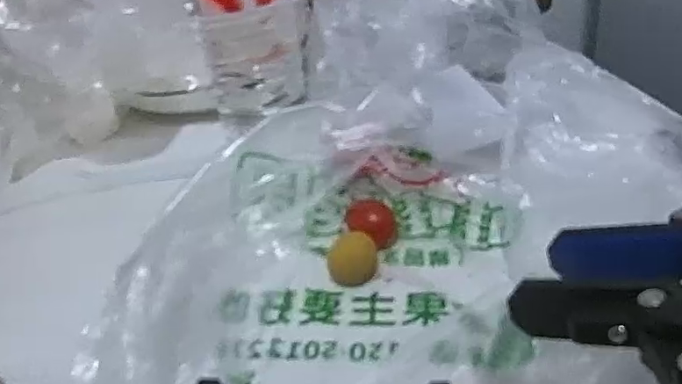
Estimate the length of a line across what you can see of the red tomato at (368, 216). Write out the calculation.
True size ≈ 3.0 cm
Edges: (350, 205), (397, 236)
Size in pixels = √((397 - 350)² + (236 - 205)²) = 56 px
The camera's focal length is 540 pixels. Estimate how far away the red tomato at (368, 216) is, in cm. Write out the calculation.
Depth = focal length × true size / size in pixels = 540 × 3.0 / 56 = 28.9 cm
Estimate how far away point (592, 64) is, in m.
0.278
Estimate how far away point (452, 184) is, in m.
0.300
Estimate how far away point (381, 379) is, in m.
0.233
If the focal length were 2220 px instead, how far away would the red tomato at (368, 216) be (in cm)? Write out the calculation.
Depth = focal length × true size / size in pixels = 2220 × 3.0 / 56 = 118.9 cm
